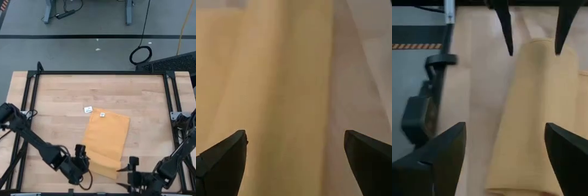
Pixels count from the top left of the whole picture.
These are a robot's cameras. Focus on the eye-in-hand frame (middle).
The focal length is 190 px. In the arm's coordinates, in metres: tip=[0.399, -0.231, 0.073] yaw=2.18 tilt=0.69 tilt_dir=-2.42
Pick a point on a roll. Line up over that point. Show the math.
Roll: at (283, 89)
Spot straight below the gripper: (296, 155)
Gap right in the picture ≈ -0.012 m
Gap up in the picture ≈ 0.067 m
Picture right, in the arm's axes = (cos(yaw), sin(yaw)) = (cos(2.18), sin(2.18)) = (-0.572, 0.820)
Picture up, in the arm's axes = (-sin(yaw), cos(yaw)) = (-0.820, -0.572)
Move = gap right * picture right + gap up * picture up = -0.012 * (-0.572, 0.820) + 0.067 * (-0.820, -0.572) = (-0.048, -0.048) m
New position = tip + move = (0.399, -0.231) + (-0.048, -0.048) = (0.351, -0.279) m
Distance to move = sqrt((-0.048)^2 + (-0.048)^2) = 0.068 m
Lined up already (within 0.02 m)? 0.068 >= 0.02, so no
